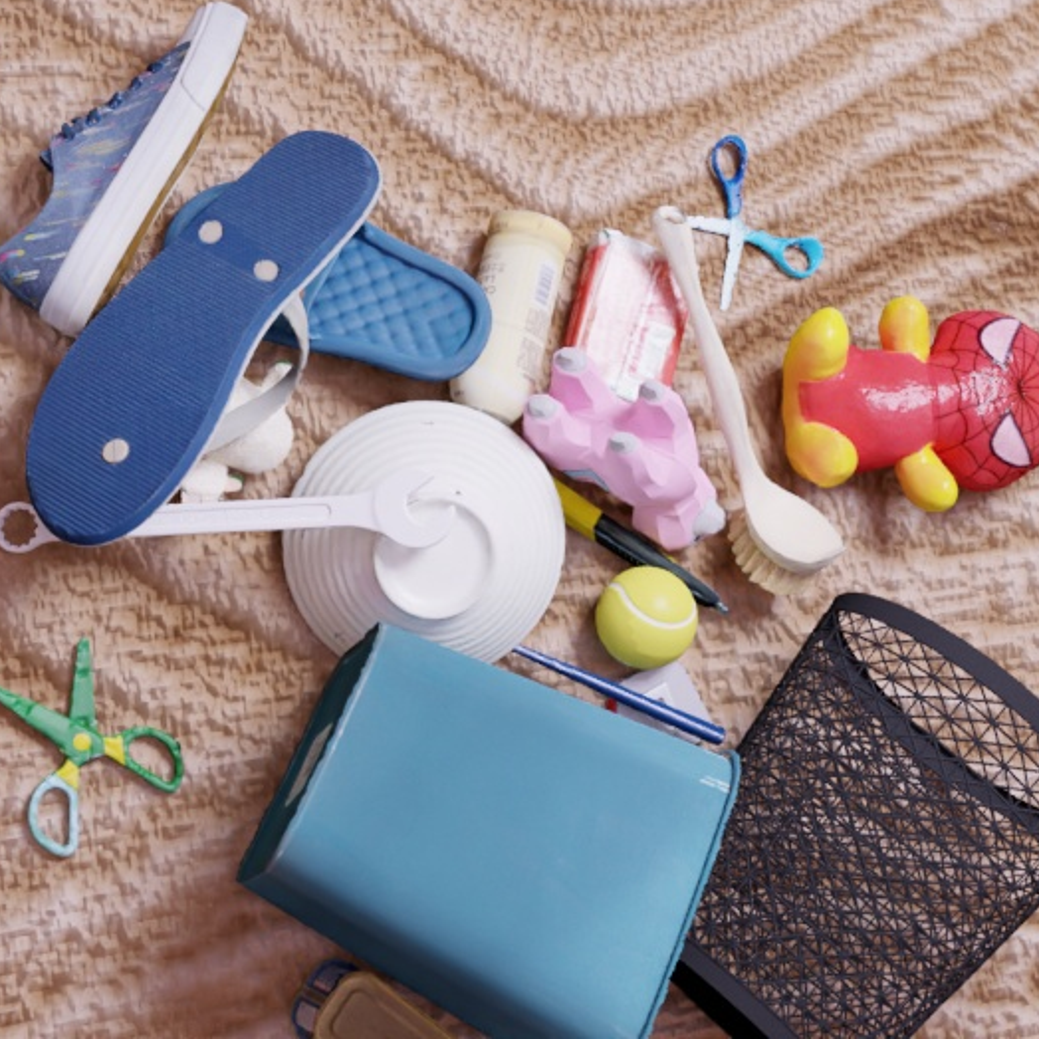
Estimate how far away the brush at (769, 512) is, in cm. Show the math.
Opposite edges: (653, 213), (825, 569)
Actual size across the line of sight ≈ 26.2 cm
Size in the image = √((825 − 653)² + (569 − 213)²) = 395 px
Focal length ≈ 1820 px
Depth = focal length × actual size / size in the image = 1820 × 26.2 / 395 = 120.7 cm
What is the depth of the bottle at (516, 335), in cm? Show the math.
Opposite edges: (538, 211), (486, 413)
Actual size across the line of sight ≈ 13.6 cm
Size in the image = √((538 − 486)² + (413 − 211)²) = 209 px
Depth = focal length × actual size / size in the image = 1820 × 13.6 / 209 = 118.4 cm
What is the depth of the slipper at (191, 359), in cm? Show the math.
Opposite edges: (325, 131), (47, 533)
Actual size across the line of sight ≈ 29.1 cm
Size in the image = √((325 − 47)² + (533 − 131)²) = 489 px
Depth = focal length × actual size / size in the image = 1820 × 29.1 / 489 = 108.3 cm
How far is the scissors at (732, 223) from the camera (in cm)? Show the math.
Opposite edges: (733, 133), (790, 278)
Actual size across the line of sight ≈ 11.0 cm
Size in the image = √((790 − 733)² + (278 − 133)²) = 156 px
Depth = focal length × actual size / size in the image = 1820 × 11.0 / 156 = 128.3 cm
